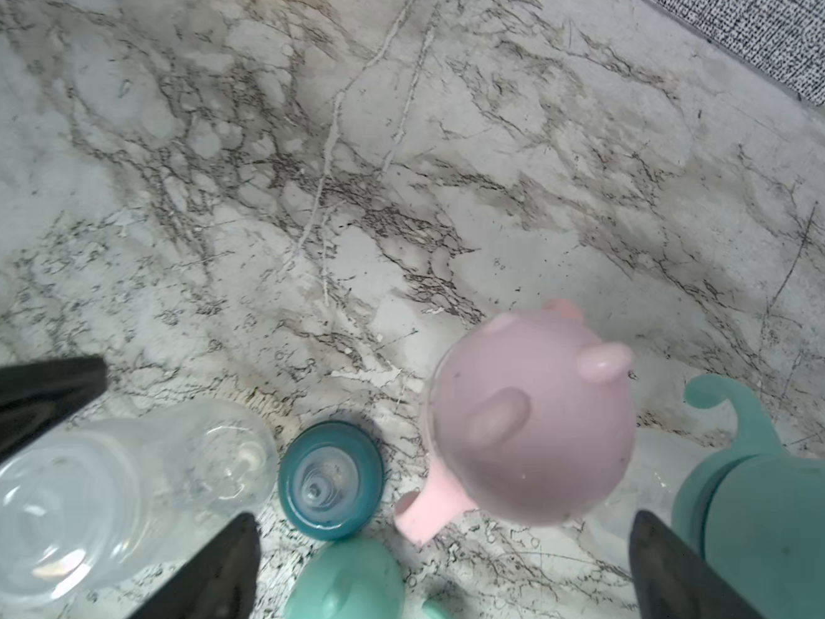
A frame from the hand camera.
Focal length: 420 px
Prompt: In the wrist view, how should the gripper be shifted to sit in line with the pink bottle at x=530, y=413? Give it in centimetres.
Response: Move 2.2 cm to the right and 1.3 cm up.

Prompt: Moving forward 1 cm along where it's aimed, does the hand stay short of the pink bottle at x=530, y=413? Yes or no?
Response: yes

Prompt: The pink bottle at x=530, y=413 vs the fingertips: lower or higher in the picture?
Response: The pink bottle at x=530, y=413 is higher in the picture.

